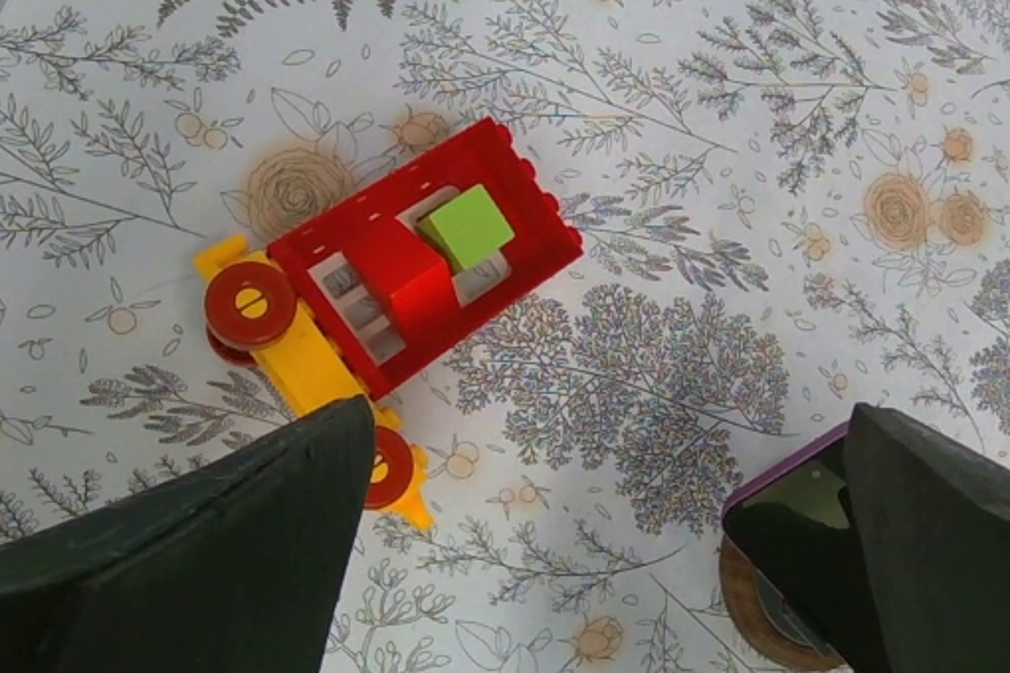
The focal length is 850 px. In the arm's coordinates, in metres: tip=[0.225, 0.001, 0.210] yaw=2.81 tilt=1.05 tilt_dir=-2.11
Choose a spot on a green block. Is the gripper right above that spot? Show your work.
Green block: at (466, 228)
Where the gripper would land: (440, 430)
Offset right in the image ≈ 0.003 m
Offset up in the image ≈ 0.075 m
Image right, in the arm's axes = (cos(yaw), sin(yaw)) = (cos(2.81), sin(2.81)) = (-0.946, 0.326)
Image up, in the arm's axes = (-sin(yaw), cos(yaw)) = (-0.326, -0.946)
Move = offset right × image right + offset up × image up = 0.003 × (-0.946, 0.326) + 0.075 × (-0.326, -0.946) = (-0.027, -0.070) m
Goal = tip + move = (0.225, 0.001) + (-0.027, -0.070) = (0.198, -0.069) m
Distance to move = √((-0.027)² + (-0.070)²) = 0.075 m
Lined up (within 0.02 m)? 0.075 ≥ 0.02, so no
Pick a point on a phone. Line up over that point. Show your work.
Phone: at (787, 517)
Where the gripper would land: (440, 430)
Offset right in the image ≈ 0.110 m
Offset up in the image ≈ -0.031 m
Image right, in the arm's axes = (cos(yaw), sin(yaw)) = (cos(2.81), sin(2.81)) = (-0.946, 0.326)
Image up, in the arm's axes = (-sin(yaw), cos(yaw)) = (-0.326, -0.946)
Move = offset right × image right + offset up × image up = 0.110 × (-0.946, 0.326) + (-0.031) × (-0.326, -0.946) = (-0.094, 0.065) m
Goal = tip + move = (0.225, 0.001) + (-0.094, 0.065) = (0.131, 0.066) m
Distance to move = √((-0.094)² + 0.065²) = 0.114 m
Lined up to begin with (within 0.02 m)? 0.114 ≥ 0.02, so no
